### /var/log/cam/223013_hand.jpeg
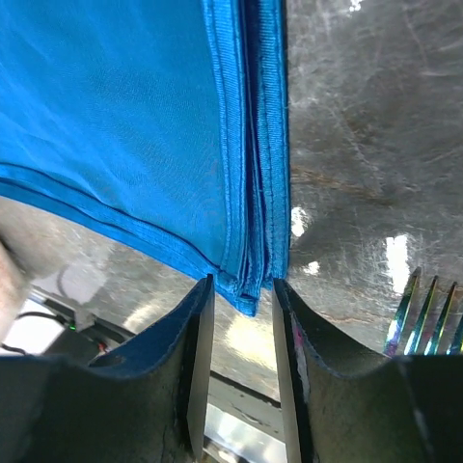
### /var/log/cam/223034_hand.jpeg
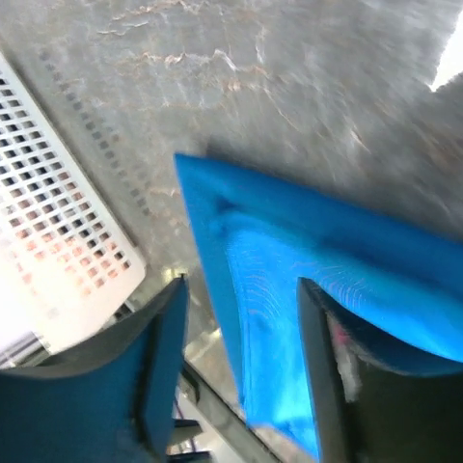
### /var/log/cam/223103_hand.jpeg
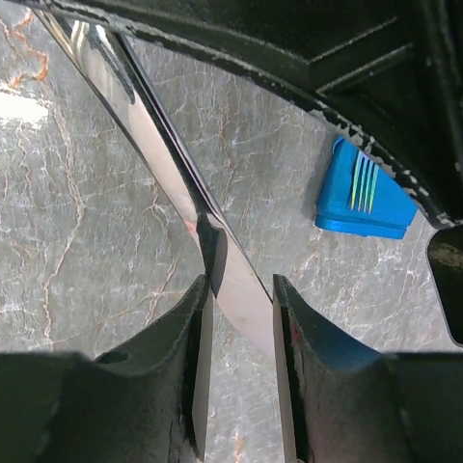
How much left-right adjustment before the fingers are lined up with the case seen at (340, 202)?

Right by 2.7 inches

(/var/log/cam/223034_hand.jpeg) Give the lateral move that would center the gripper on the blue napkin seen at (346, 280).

Right by 1.5 inches

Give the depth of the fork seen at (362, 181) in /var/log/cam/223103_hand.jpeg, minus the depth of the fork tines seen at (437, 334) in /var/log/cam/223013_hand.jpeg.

5.9 inches

